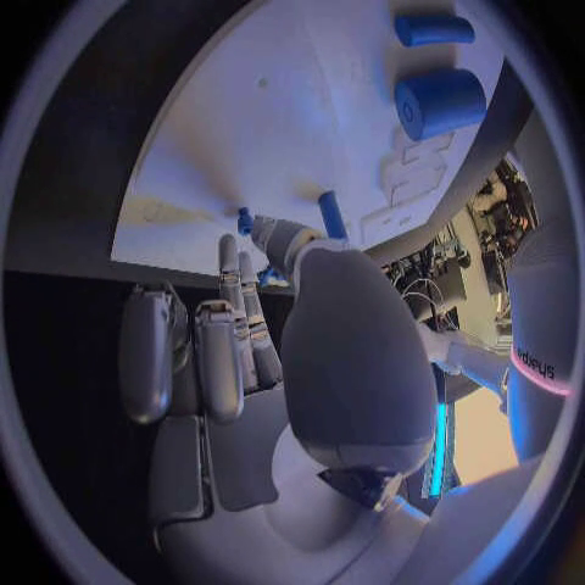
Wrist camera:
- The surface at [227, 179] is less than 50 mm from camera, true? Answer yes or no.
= No.
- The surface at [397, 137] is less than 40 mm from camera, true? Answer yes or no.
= No.
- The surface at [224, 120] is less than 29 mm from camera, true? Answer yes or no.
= No.
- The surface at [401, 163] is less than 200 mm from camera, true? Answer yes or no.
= Yes.
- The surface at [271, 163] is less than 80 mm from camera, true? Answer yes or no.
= No.
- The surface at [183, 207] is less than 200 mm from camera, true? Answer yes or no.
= Yes.
